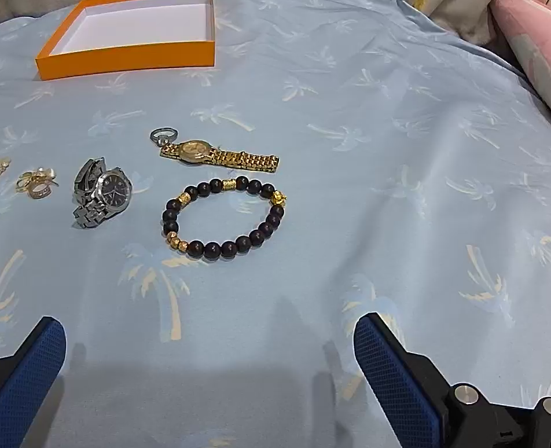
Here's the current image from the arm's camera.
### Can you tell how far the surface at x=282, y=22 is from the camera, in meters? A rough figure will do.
0.46

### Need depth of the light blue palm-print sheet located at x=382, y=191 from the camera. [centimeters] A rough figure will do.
23

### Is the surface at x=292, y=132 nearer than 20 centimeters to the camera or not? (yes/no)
No.

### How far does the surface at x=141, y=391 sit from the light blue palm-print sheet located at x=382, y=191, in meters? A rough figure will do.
0.18

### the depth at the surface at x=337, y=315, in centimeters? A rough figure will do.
16

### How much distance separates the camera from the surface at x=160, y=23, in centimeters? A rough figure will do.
43

